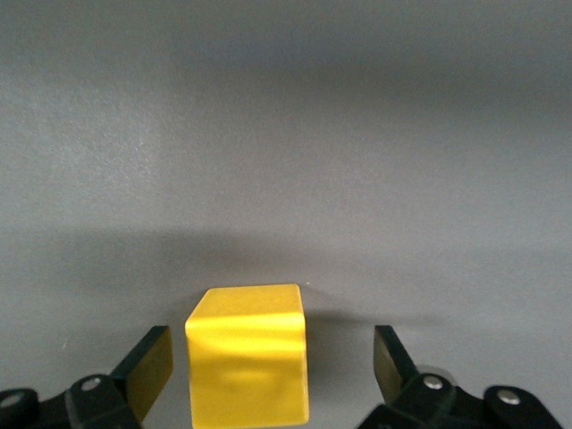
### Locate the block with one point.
(251,358)

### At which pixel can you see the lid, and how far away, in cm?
No lid in this image

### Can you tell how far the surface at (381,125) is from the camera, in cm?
18.5

